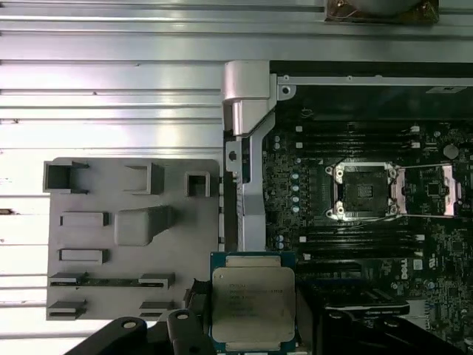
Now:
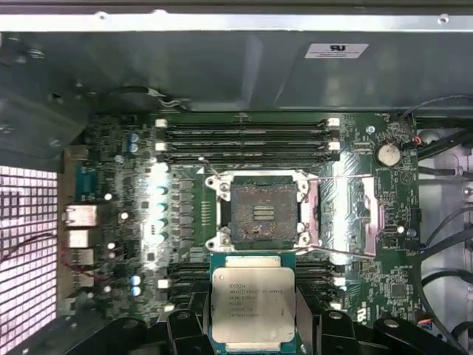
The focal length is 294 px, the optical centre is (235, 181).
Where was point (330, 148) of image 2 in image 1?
[413, 146]
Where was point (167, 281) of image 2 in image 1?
[305, 237]
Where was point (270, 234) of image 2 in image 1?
[369, 206]
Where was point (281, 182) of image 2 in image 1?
[377, 170]
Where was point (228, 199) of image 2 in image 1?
[340, 182]
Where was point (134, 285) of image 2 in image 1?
[279, 241]
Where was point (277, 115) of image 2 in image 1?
[373, 123]
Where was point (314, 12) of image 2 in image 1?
[455, 76]
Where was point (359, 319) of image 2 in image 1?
[430, 266]
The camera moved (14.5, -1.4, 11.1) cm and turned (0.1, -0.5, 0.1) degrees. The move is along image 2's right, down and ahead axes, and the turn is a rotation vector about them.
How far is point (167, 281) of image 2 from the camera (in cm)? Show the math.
Same point in image 1: (305, 237)
Lens distortion: small
Corrected for the turn = (305, 237) rotated by (-0.1, 0.5, -0.1) degrees = (308, 238)
Disparity in x = 308 − 167 = 141 px
Pixels from centre = 308 − 235 = 73 px
Depth = (focal length × move right − pixels from centre × move ahead) / disparity = (294 × 14.5 − 73 × 11.1) / 141 = (4263 − 810.3) / 141 = 3452.7 / 141 = 24.5 cm
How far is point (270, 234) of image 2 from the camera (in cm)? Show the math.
Same point in image 1: (369, 206)
Lens distortion: small
Corrected for the turn = (369, 206) rotated by (-0.1, 0.5, -0.1) degrees = (372, 206)
Disparity in x = 372 − 270 = 102 px
Pixels from centre = 372 − 235 = 137 px
Depth = (focal length × move right − pixels from centre × move ahead) / disparity = (294 × 14.5 − 137 × 11.1) / 102 = (4263 − 1520.7) / 102 = 2742.3 / 102 = 26.9 cm
